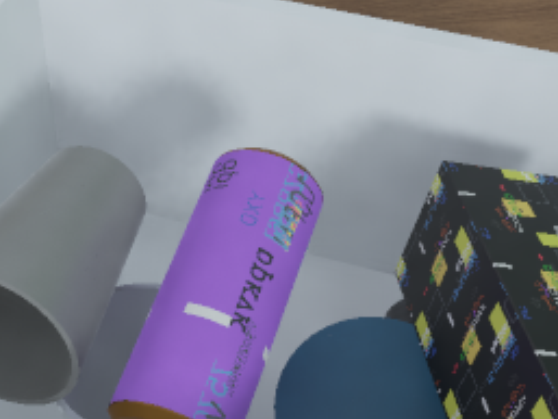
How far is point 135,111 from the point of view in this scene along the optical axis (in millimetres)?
558

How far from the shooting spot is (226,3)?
491 millimetres

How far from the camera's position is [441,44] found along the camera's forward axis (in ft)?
1.564

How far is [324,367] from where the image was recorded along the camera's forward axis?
444 mm

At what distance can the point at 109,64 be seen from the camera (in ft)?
1.766

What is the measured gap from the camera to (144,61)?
53.1cm

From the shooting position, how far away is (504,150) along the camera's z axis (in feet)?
1.668

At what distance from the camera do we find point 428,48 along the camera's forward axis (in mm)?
479
